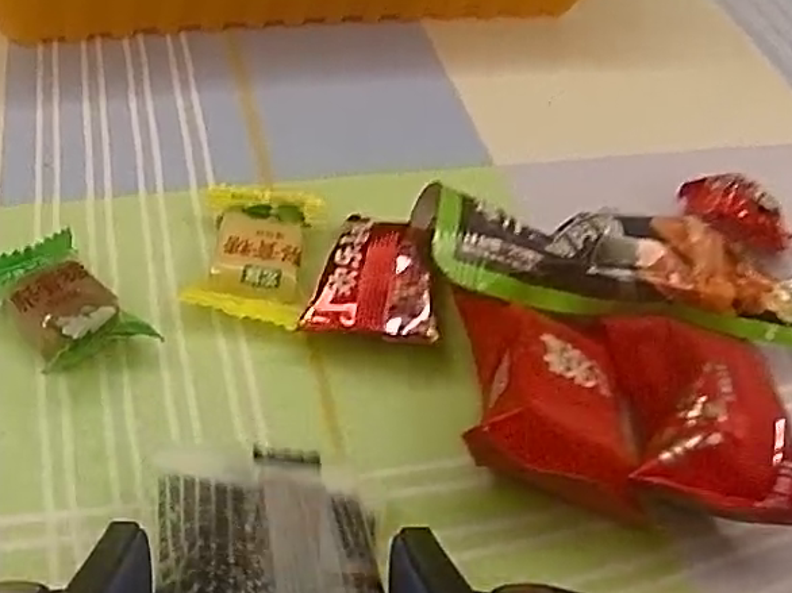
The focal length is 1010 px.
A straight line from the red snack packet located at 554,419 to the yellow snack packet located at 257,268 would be 0.085 meters long.
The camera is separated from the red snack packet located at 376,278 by 0.248 meters.
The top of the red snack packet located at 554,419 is 0.032 meters above the tabletop.
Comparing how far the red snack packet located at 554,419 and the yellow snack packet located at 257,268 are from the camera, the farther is the yellow snack packet.
